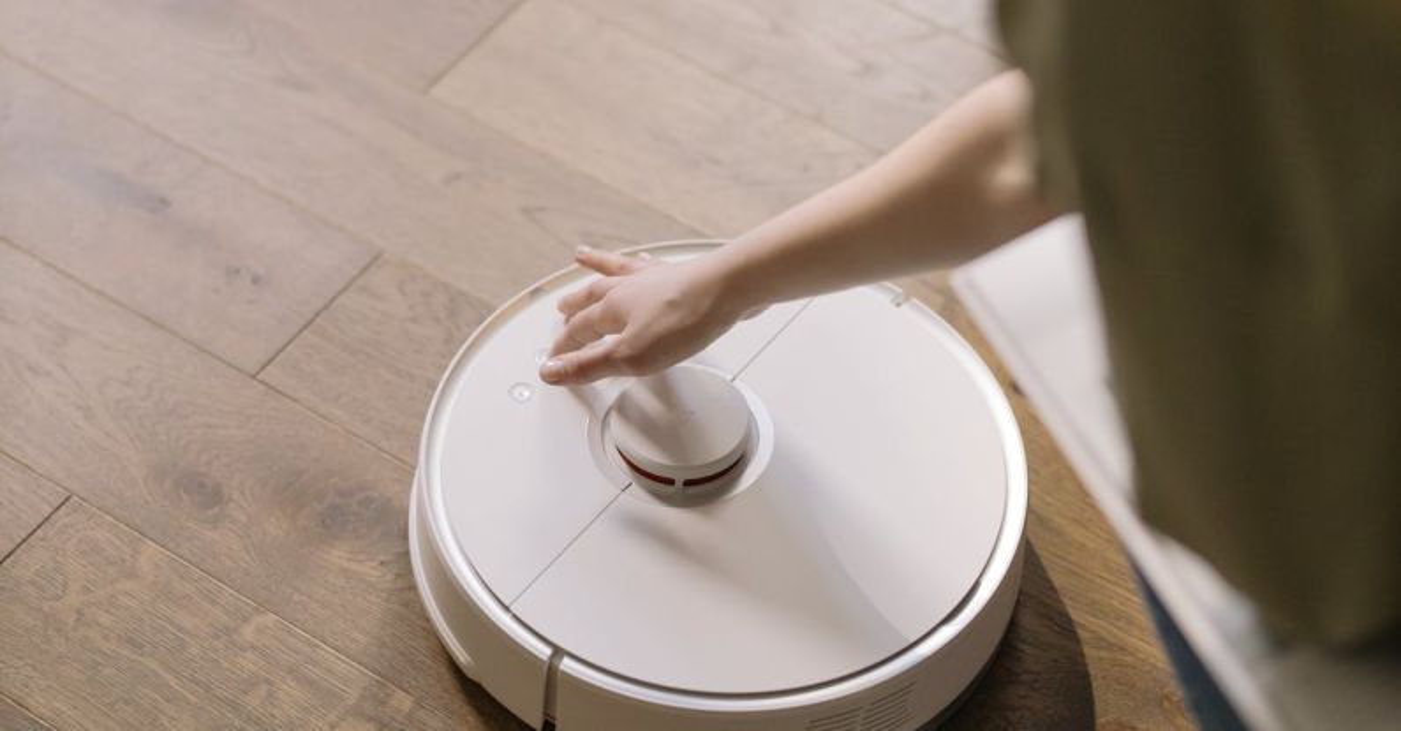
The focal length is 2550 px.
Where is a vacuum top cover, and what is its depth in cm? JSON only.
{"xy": [726, 488], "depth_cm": 144.9}
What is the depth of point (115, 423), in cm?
156.5
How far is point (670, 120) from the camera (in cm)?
175.2
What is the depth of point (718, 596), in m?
1.400
